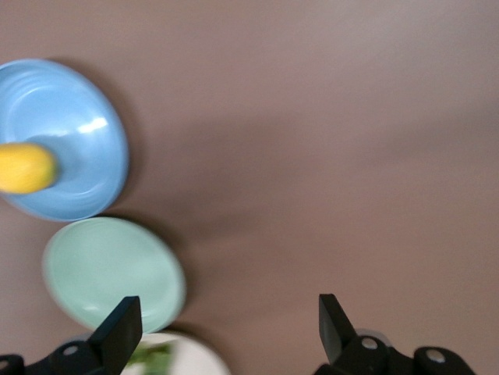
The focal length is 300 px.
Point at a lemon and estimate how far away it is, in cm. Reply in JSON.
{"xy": [24, 169], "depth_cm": 34.2}
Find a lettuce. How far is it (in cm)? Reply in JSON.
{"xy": [152, 356], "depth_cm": 45.5}
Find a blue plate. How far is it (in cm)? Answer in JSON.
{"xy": [70, 133], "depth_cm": 36.9}
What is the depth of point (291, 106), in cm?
34.6
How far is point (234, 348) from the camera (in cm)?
47.1
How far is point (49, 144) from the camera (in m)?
0.374
